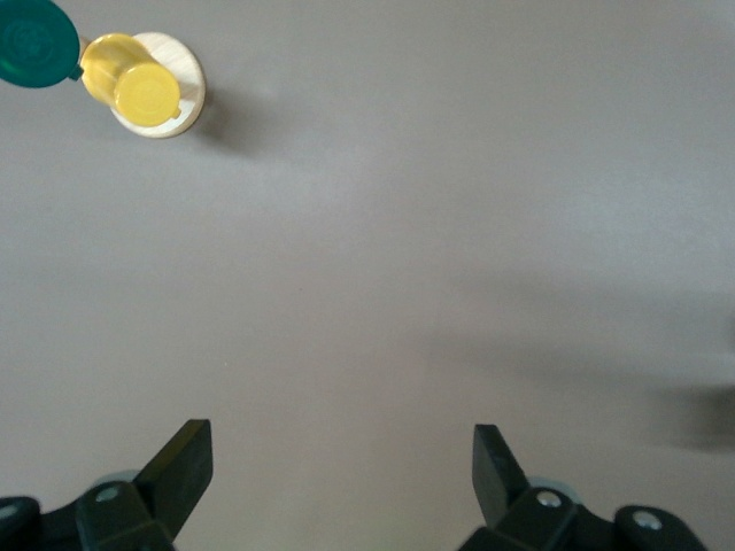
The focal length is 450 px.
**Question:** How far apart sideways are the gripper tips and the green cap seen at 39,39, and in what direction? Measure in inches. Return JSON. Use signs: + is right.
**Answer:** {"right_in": -9.4}

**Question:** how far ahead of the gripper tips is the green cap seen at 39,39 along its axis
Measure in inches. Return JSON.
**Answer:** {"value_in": 7.4}

